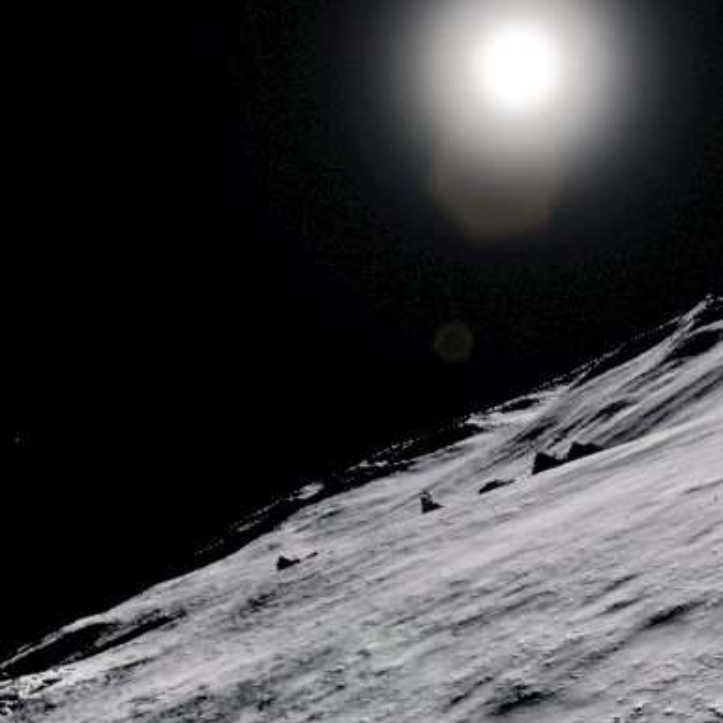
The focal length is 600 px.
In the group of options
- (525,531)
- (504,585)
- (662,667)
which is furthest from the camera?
(525,531)

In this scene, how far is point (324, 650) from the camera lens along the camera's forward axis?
1498 cm

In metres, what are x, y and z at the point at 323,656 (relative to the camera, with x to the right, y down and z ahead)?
(-0.89, 7.39, 14.41)

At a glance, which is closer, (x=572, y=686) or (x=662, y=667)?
(x=662, y=667)

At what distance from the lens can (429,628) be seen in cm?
1146

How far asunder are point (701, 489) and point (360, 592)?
1471cm

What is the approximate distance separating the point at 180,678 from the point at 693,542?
2266 centimetres

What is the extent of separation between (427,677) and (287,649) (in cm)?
1122

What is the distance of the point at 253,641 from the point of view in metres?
24.2

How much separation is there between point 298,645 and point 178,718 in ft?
12.0

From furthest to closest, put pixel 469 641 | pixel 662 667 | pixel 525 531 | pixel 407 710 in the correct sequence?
pixel 525 531, pixel 469 641, pixel 407 710, pixel 662 667

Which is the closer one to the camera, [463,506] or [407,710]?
[407,710]

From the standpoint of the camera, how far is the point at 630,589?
23.9ft

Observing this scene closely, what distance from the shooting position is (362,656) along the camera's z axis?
12.2 metres

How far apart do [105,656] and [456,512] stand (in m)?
37.2

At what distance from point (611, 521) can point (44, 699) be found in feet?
136

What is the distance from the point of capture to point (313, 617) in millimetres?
22200

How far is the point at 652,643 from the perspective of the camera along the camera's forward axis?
537 centimetres

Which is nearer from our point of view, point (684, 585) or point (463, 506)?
point (684, 585)

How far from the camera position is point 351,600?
21489mm

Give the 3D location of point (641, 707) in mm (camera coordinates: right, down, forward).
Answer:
(2308, 2864, 4429)

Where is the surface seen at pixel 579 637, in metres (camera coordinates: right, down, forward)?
(2.61, 3.33, 6.58)

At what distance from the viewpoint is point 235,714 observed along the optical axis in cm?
1332
